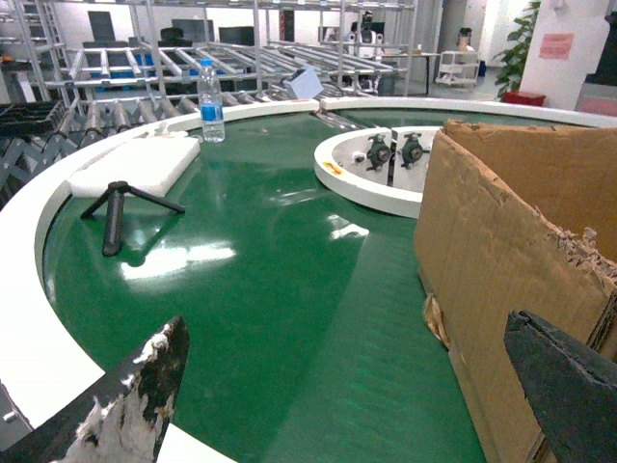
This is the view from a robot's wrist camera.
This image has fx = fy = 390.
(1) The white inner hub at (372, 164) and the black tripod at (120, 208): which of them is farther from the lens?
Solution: white inner hub
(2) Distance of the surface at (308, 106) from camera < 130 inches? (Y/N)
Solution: Y
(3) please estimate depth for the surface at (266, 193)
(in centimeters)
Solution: 78.2
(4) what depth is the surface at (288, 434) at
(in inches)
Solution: 12.7
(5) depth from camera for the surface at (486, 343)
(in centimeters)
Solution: 30.2
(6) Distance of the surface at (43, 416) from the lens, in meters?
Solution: 0.290
